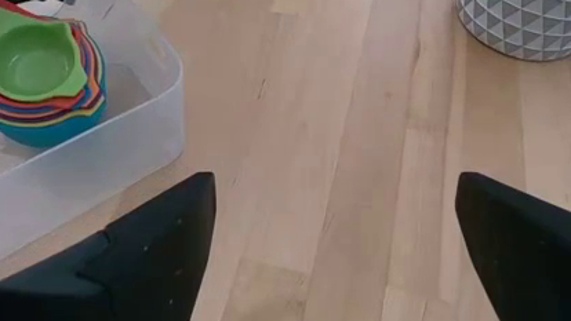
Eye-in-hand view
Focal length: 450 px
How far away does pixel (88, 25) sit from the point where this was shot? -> 37.7 centimeters.
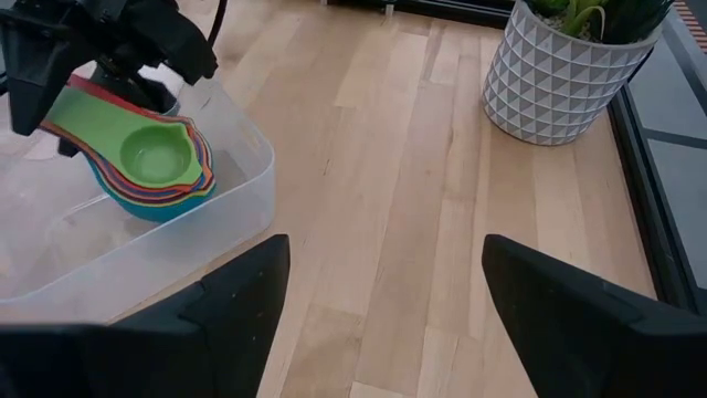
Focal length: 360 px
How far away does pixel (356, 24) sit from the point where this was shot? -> 54.5 centimeters.
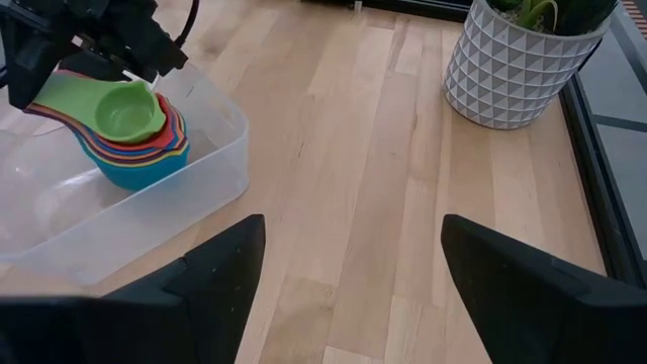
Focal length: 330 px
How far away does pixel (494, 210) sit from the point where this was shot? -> 33.8 centimeters.
